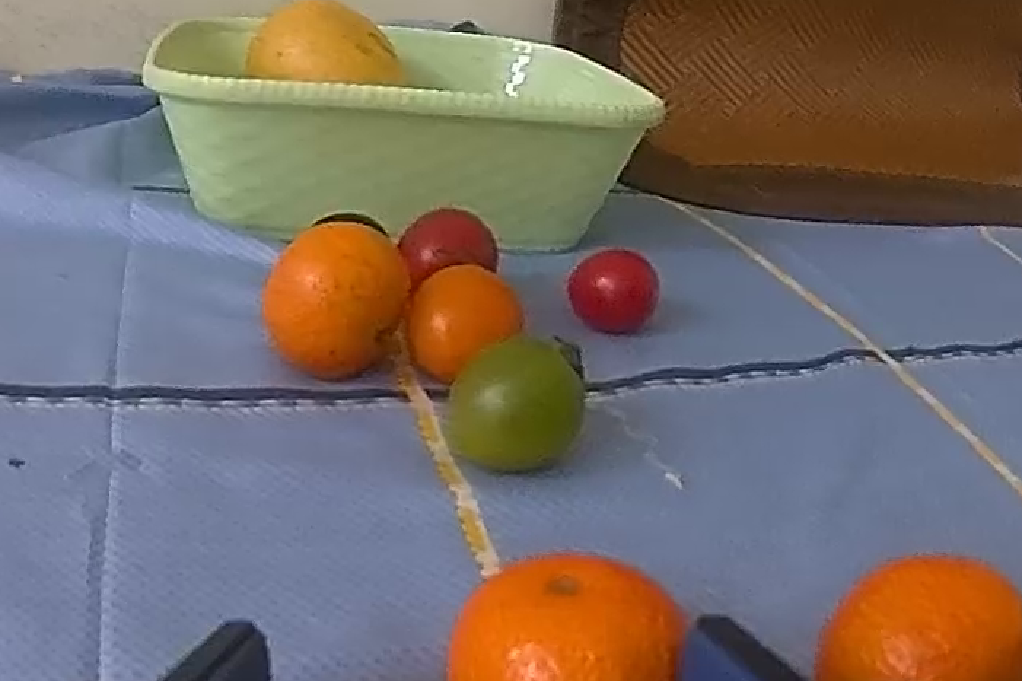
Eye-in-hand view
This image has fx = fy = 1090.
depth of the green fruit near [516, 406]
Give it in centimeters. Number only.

23.4

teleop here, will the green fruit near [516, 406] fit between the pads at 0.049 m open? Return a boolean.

True

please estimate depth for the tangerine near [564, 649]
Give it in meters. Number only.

0.160

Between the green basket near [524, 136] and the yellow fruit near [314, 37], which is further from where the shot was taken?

yellow fruit

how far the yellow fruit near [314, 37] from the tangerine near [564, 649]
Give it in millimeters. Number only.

317

